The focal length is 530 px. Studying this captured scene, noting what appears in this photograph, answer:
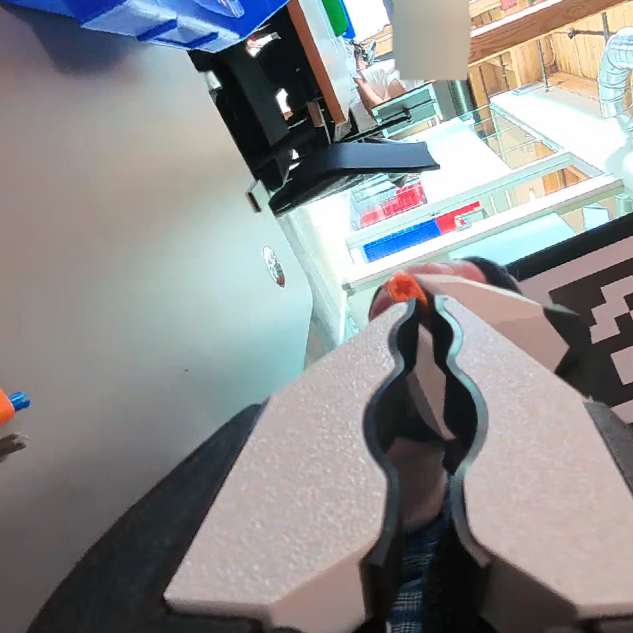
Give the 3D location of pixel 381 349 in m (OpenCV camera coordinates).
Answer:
(0.015, 0.007, 0.109)

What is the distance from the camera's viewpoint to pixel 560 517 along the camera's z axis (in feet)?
0.216

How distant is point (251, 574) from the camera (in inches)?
2.65

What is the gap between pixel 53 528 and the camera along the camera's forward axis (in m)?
0.173

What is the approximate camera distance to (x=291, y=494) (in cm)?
7.8

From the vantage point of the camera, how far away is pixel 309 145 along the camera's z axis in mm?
2224

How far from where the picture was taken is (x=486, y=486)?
0.240 ft

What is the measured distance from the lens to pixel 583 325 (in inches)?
8.43

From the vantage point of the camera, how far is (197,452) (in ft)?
0.293

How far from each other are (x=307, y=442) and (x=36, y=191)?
187 millimetres

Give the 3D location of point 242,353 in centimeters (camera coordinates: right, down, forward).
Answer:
(-4.0, 2.5, 34.0)

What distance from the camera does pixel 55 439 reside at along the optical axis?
0.187 m

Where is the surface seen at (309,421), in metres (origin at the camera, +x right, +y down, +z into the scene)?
(0.000, 0.019, 0.092)
